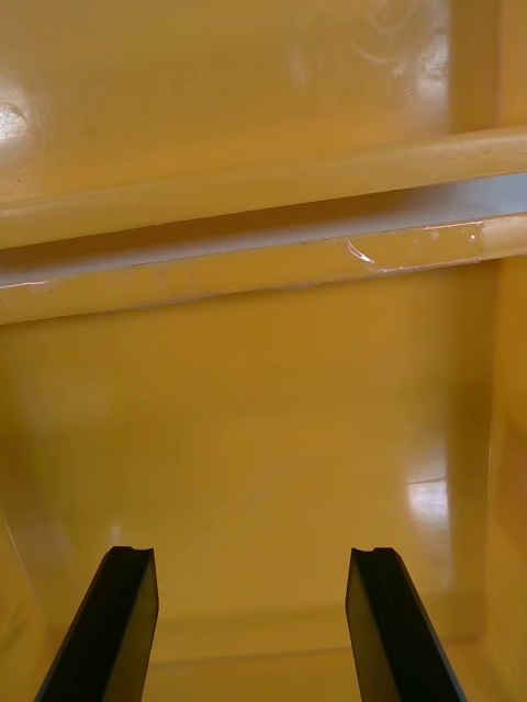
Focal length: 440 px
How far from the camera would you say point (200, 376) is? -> ~23.9 centimetres
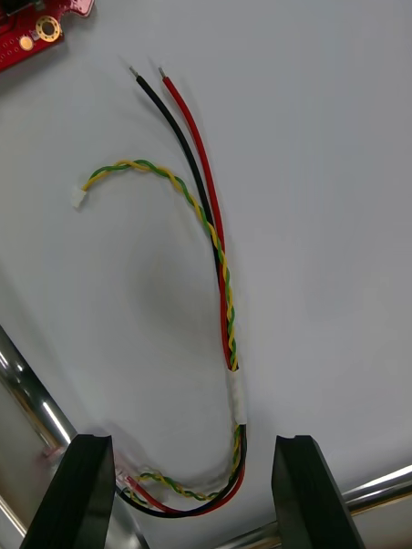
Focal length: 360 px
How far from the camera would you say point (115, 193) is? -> ~11.3 centimetres
